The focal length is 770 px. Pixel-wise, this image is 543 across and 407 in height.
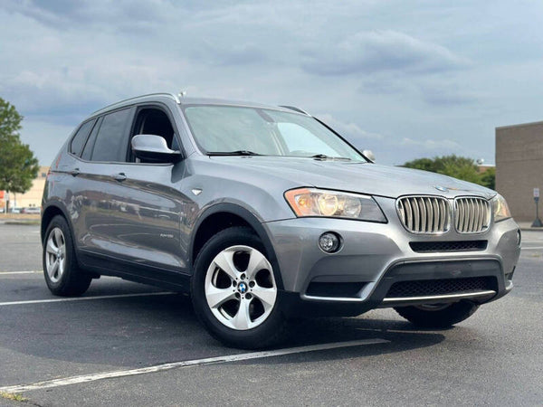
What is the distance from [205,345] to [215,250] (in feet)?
2.22

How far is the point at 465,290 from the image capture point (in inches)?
195

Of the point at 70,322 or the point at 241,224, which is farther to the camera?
the point at 70,322

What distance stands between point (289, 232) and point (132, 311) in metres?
2.63

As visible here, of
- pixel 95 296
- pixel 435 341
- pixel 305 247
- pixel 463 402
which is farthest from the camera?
pixel 95 296

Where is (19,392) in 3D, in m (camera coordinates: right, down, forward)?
(-1.29, 0.97, 3.95)

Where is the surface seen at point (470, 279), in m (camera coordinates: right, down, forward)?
(1.28, 0.49, 4.97)

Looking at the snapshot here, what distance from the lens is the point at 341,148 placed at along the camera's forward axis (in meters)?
6.64

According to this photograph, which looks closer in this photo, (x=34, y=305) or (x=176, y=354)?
(x=176, y=354)

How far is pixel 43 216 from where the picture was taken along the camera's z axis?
793 centimetres

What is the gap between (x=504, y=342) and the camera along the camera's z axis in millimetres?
5414

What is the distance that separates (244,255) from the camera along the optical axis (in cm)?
506

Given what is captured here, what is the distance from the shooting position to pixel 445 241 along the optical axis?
4.79 metres

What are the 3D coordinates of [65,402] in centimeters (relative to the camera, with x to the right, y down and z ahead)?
(-101, 98, 379)

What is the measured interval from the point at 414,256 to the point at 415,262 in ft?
0.13

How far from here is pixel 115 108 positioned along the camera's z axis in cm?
719

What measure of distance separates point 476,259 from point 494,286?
320mm

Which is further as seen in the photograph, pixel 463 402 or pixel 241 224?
pixel 241 224

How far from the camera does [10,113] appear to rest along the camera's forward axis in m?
58.0

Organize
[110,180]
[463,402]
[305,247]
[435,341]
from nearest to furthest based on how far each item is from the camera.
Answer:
1. [463,402]
2. [305,247]
3. [435,341]
4. [110,180]

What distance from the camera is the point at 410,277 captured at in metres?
4.60

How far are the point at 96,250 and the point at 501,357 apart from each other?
3.55m

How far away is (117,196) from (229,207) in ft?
5.37
